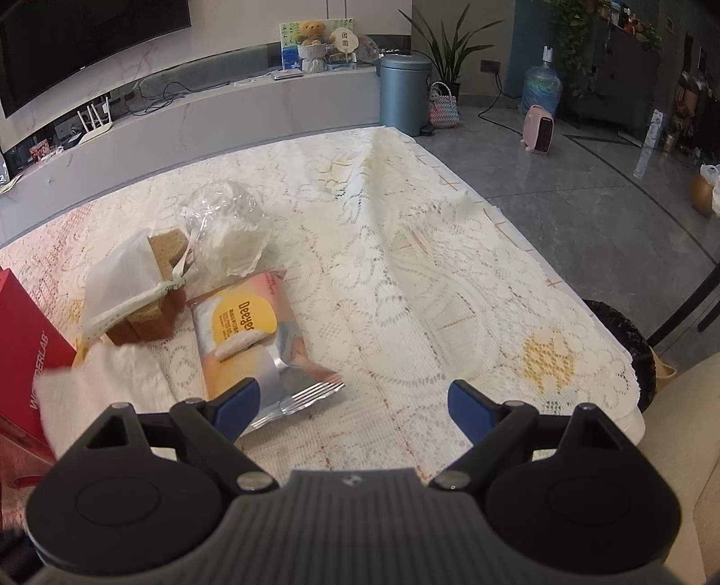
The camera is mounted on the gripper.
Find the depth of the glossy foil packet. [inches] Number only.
7.9
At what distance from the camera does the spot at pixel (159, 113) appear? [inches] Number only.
46.0
